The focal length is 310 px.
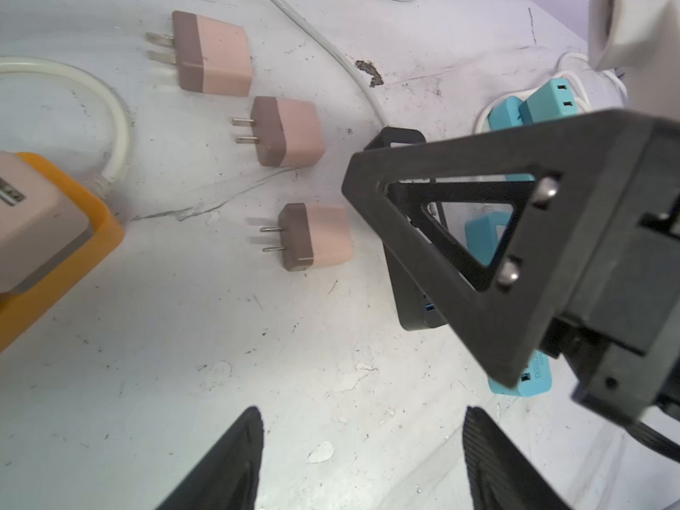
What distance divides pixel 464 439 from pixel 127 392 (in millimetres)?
176

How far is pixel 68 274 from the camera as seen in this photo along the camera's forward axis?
0.17m

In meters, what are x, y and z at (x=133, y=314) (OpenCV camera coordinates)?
(-0.116, 0.032, 0.190)

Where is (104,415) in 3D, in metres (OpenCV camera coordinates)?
(-0.121, 0.078, 0.176)

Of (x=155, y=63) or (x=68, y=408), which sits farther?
(x=155, y=63)

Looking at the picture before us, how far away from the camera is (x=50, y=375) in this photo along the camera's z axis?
0.17 meters

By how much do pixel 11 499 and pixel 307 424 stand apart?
0.455 feet

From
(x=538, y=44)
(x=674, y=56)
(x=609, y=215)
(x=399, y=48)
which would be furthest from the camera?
(x=538, y=44)

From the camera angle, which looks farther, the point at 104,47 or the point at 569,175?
the point at 104,47

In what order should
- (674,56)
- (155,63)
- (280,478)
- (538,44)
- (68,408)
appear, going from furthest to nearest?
(538,44), (155,63), (280,478), (68,408), (674,56)

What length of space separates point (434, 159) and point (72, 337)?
0.658 feet

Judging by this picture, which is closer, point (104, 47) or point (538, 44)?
point (104, 47)

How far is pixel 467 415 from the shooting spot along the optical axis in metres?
0.09

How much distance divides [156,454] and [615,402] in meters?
0.21

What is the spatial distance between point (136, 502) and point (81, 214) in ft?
0.45

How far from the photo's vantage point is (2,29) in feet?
0.64

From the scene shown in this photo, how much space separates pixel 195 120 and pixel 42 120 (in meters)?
0.08

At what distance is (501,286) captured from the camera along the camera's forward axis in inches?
3.08

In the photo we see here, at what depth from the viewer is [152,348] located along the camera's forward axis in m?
0.19

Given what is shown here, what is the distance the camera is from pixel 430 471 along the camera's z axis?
0.777ft

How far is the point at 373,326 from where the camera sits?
24.6 cm

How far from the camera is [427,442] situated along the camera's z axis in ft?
0.79

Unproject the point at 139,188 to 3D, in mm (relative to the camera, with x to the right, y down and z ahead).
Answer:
(-123, -39, 205)
